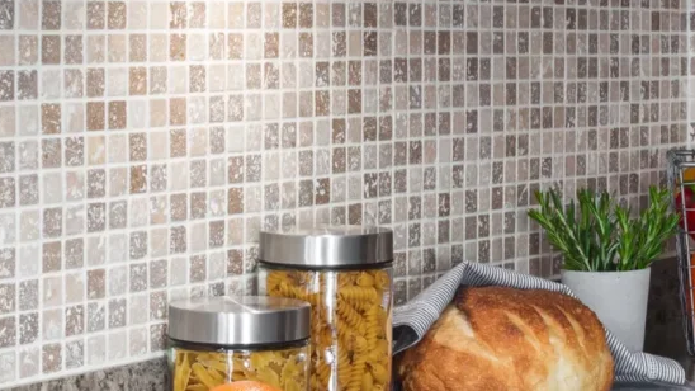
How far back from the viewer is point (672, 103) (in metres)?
2.68

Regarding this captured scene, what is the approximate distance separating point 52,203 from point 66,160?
0.04 m

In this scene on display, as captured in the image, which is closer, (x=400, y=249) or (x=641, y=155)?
(x=400, y=249)

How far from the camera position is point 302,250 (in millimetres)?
1858

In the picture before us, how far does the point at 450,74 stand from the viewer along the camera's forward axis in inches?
87.8

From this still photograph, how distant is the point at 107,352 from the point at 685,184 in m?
0.95

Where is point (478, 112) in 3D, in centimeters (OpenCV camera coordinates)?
(16, -10, 228)

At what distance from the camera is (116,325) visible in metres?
1.78

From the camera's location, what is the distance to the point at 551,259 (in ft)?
8.02

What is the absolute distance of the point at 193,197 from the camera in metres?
1.87

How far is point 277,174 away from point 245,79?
109 mm

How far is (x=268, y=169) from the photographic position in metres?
1.96

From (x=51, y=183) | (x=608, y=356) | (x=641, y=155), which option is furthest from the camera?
(x=641, y=155)

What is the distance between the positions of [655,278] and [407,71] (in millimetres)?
620

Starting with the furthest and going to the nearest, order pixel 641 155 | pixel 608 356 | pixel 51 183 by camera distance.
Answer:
1. pixel 641 155
2. pixel 608 356
3. pixel 51 183

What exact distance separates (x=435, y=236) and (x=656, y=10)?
0.61 metres

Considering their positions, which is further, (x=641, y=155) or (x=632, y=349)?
(x=641, y=155)

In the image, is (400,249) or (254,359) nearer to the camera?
(254,359)

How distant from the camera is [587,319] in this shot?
2.03 m

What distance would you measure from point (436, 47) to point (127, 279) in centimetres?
57

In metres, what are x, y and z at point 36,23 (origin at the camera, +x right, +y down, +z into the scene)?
(-0.27, -0.15, 1.68)

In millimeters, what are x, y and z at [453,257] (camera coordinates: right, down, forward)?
(125, 72, 2245)

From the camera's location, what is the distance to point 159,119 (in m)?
1.82
